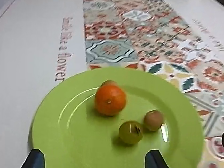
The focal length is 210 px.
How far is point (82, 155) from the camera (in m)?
0.240
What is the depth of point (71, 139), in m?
0.255
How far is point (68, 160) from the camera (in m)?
0.227
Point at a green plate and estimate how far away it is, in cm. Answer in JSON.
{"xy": [70, 162], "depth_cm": 22.6}
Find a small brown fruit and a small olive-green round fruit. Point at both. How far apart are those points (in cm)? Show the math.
Small brown fruit: pixel (153, 120), depth ≈ 25.2 cm
Small olive-green round fruit: pixel (130, 132), depth ≈ 23.6 cm
Offset across the image ≈ 3.4 cm
Depth offset = 25.2 − 23.6 = 1.6 cm
Straight-line distance = √(offset across the image² + depth offset²) = √(3.4² + 1.6²) = 3.8 cm
